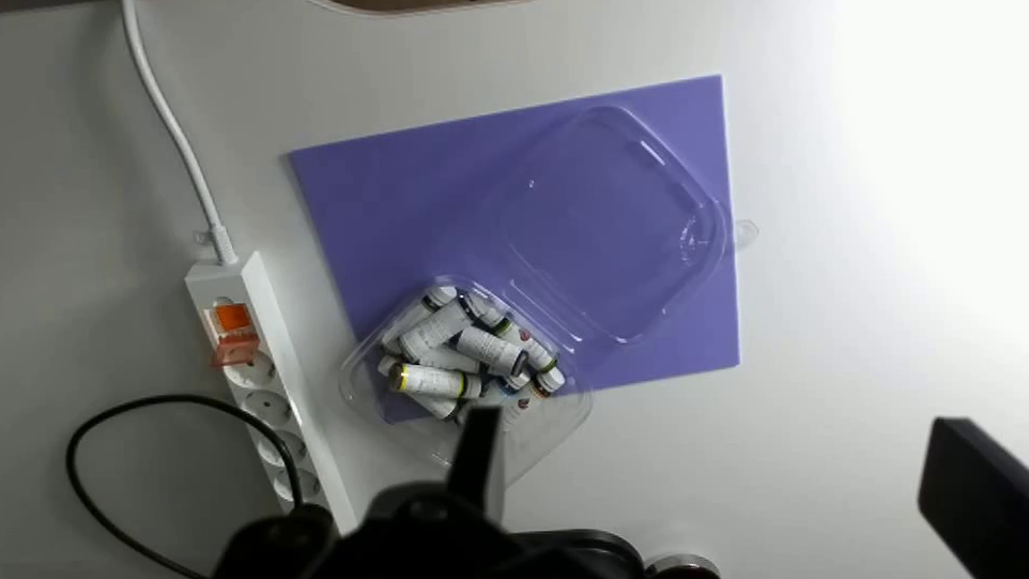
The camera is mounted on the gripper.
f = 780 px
Moving the lid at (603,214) horizontally to reach the power strip: right or left? -> Left
Looking from the lid in the image, is the power strip up or down? -> Down
Is the lid thinner than 350 millimeters across? -> Yes
